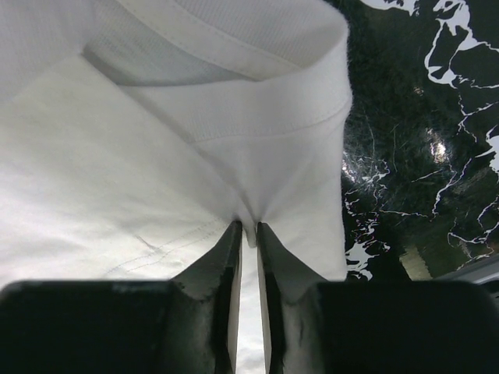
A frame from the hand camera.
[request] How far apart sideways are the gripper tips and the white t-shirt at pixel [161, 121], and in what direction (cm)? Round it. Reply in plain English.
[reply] I need to move sideways to line up with the white t-shirt at pixel [161, 121], and the move is 3 centimetres left.
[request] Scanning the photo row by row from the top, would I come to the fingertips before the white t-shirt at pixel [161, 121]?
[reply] No.
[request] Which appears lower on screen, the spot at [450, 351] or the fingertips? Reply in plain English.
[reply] In the picture, the spot at [450, 351] appears lower than the fingertips.
